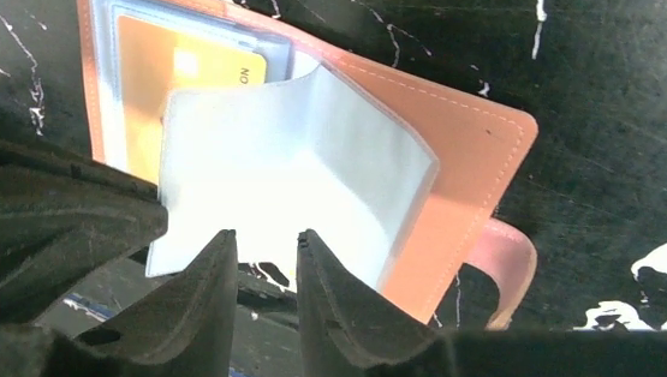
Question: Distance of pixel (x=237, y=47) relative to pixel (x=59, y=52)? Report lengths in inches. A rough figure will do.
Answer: about 4in

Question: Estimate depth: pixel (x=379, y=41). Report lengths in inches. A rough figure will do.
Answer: about 6in

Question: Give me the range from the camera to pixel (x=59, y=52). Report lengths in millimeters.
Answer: about 204mm

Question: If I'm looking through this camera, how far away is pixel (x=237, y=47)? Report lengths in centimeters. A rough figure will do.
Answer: about 16cm

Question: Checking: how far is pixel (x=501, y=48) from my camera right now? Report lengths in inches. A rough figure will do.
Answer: about 6in

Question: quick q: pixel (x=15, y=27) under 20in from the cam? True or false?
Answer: true

